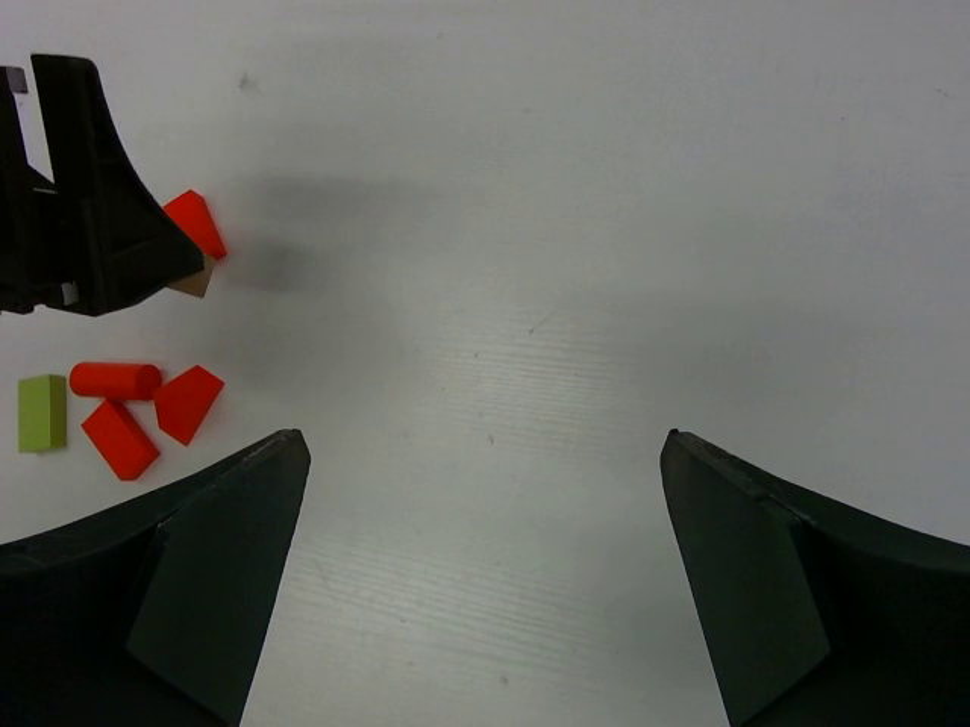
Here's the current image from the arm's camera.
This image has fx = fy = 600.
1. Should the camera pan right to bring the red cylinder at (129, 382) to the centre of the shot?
no
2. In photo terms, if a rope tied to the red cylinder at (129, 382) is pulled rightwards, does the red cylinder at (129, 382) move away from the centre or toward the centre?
toward the centre
